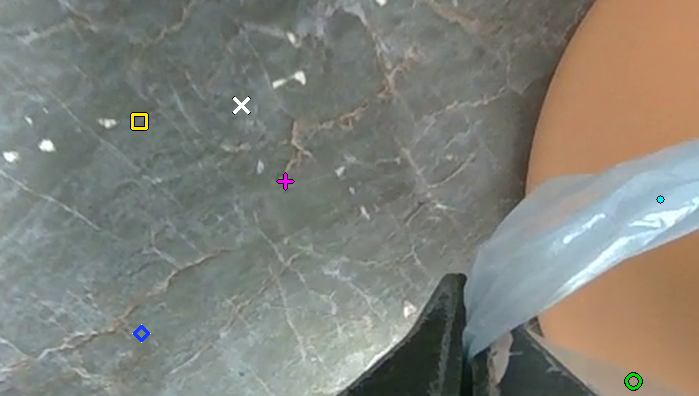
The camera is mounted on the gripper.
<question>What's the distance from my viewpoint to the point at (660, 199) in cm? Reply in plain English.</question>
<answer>The point at (660, 199) appears at a camera distance of 14.0 cm.</answer>
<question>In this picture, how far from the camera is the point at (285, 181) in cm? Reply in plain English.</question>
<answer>The z-distance from the camera to the point at (285, 181) is 19.5 cm.</answer>
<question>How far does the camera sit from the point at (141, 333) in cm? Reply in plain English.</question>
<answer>Looking through the camera, the point at (141, 333) is about 18.8 cm away.</answer>
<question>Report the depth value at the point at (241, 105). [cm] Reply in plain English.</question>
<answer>The camera's distance to the point at (241, 105) comes out to 18.9 cm.</answer>
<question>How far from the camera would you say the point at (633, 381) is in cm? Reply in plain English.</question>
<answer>The photo places the point at (633, 381) at a depth of 15.2 cm.</answer>
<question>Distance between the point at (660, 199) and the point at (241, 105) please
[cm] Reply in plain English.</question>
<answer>The point at (660, 199) and the point at (241, 105) are 10.6 cm apart.</answer>
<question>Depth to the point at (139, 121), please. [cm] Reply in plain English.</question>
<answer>The point at (139, 121) has a depth from the camera of 18.1 cm.</answer>
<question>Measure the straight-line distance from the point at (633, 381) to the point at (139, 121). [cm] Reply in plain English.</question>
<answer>From the point at (633, 381) to the point at (139, 121) it is 13.0 cm.</answer>
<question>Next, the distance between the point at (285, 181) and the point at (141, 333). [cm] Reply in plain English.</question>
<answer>The estimated distance from the point at (141, 333) to the point at (285, 181) is 5.2 cm.</answer>
